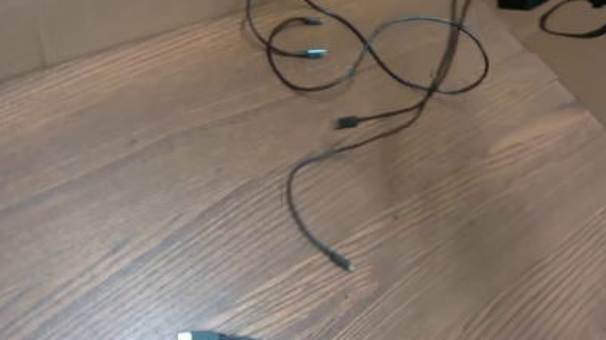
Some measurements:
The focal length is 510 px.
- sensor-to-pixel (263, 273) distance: 563 millimeters
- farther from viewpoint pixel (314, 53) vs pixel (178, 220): pixel (314, 53)
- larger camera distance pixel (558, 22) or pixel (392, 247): pixel (558, 22)
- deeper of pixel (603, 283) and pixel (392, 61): pixel (392, 61)
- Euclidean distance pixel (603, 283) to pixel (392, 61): 440 millimeters
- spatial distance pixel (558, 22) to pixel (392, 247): 531 millimeters
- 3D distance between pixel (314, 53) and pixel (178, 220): 343 millimeters
